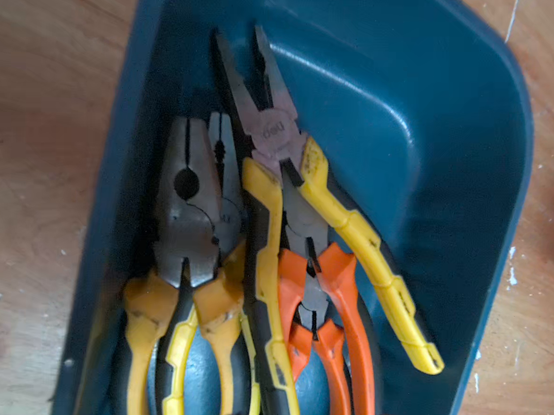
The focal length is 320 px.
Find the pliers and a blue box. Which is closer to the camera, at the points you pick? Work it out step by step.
Pliers: pixel (189, 295), depth ≈ 13.0 cm
Blue box: pixel (406, 83), depth ≈ 16.5 cm
Depths: 13.0 < 16.5
Answer: pliers
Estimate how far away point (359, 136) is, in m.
0.181
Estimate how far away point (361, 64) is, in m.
0.162
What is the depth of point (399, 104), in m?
0.181
